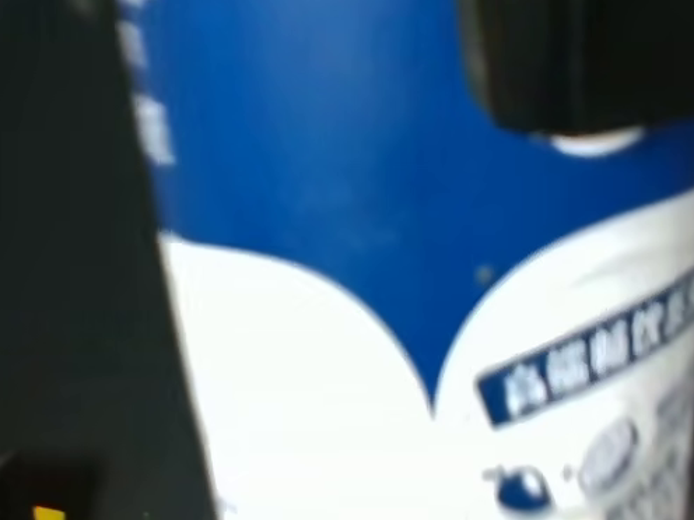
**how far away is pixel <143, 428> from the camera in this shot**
38.4 cm

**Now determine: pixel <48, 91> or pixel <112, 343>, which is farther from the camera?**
pixel <48, 91>

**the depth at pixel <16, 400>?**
40.8 cm

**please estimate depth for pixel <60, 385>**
40.5 cm

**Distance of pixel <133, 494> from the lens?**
37.3 cm

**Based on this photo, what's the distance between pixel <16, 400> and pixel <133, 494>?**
8.2 cm

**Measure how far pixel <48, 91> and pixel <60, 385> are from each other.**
17.6 cm

